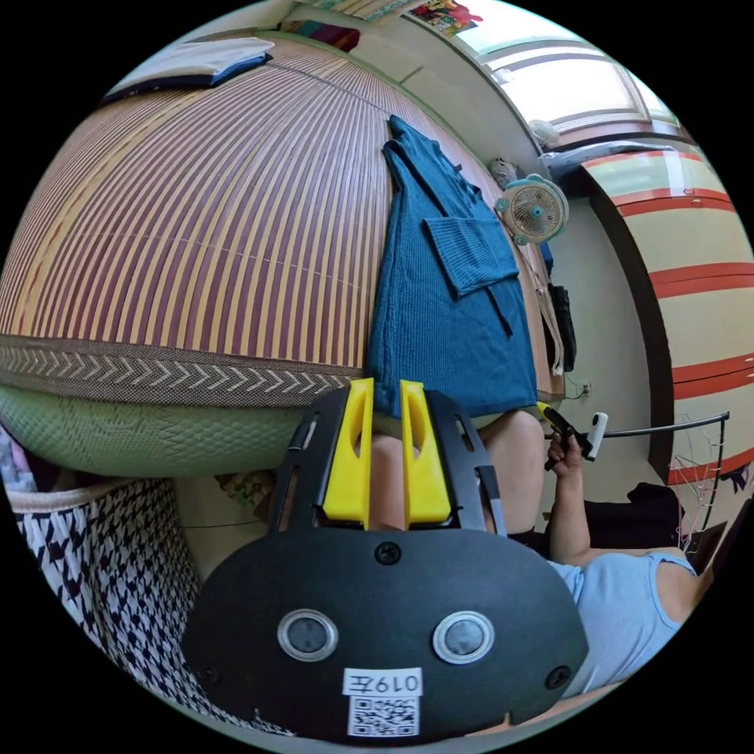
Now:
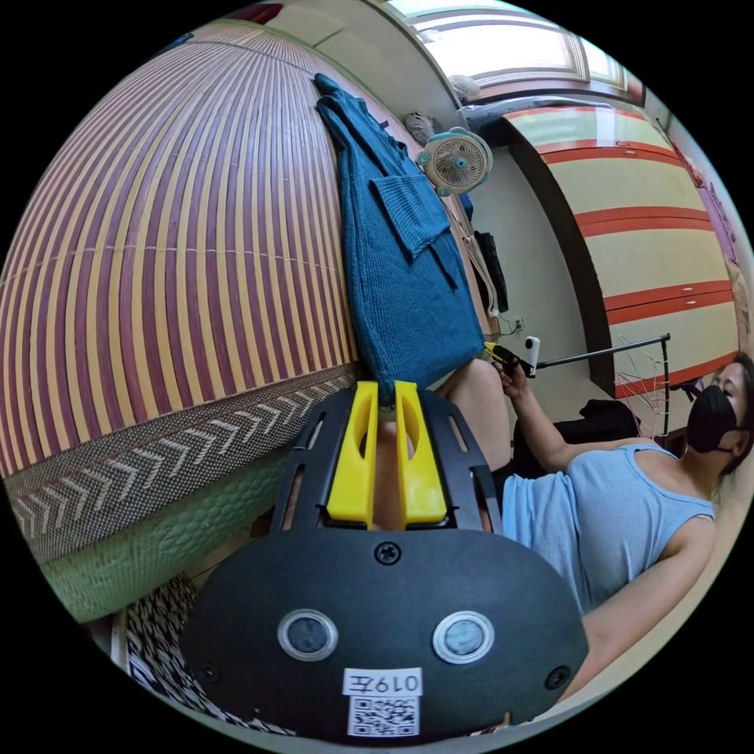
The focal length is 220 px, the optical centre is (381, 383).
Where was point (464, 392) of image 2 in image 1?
[501, 442]
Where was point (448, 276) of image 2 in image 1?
[504, 320]
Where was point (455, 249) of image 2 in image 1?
[520, 297]
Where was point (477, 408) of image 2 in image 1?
[510, 462]
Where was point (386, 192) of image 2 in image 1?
[441, 231]
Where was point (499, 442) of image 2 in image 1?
[524, 504]
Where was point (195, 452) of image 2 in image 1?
[211, 381]
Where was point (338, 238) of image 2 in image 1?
[377, 265]
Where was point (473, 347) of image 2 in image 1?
[520, 397]
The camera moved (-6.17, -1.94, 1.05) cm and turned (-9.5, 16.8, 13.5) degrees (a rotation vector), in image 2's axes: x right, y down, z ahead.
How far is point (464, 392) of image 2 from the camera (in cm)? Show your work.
In image 1: (501, 442)
Lens distortion: too large to triangulate
Depth ~ 56.3 cm
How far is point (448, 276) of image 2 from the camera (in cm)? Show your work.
In image 1: (504, 320)
Lens distortion: too large to triangulate
Depth ~ 49.2 cm
